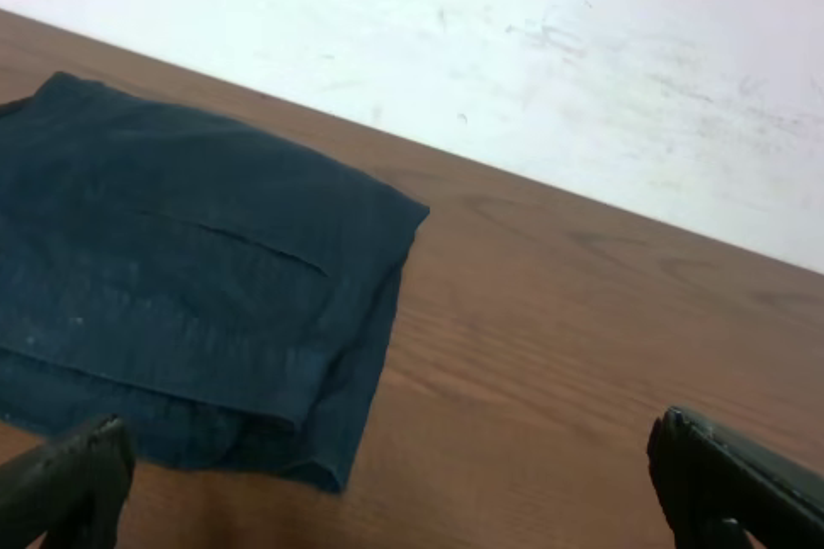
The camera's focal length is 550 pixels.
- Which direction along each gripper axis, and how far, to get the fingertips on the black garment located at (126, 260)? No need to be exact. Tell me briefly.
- Move 13 cm left, 5 cm down and 17 cm forward.
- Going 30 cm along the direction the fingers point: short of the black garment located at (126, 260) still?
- no
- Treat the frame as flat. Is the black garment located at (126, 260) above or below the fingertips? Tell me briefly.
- In the frame, the black garment located at (126, 260) is above the fingertips.
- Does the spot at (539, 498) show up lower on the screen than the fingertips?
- Yes.
